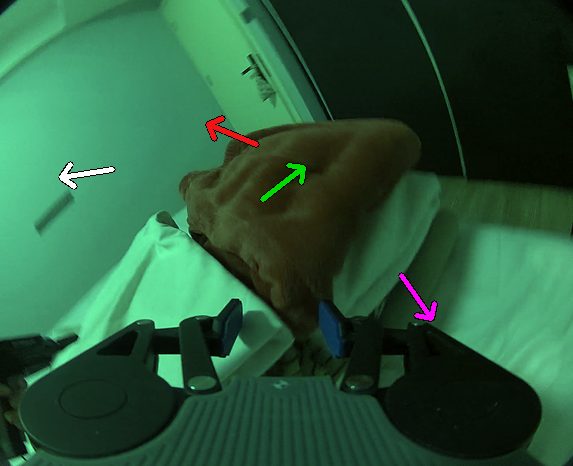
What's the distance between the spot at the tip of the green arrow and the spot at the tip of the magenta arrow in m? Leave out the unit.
0.23
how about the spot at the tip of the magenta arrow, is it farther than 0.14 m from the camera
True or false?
True
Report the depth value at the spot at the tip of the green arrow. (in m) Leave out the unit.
0.27
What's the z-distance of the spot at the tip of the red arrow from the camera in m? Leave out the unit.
1.99
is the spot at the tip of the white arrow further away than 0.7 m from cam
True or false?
True
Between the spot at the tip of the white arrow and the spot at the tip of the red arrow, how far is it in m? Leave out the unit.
1.28
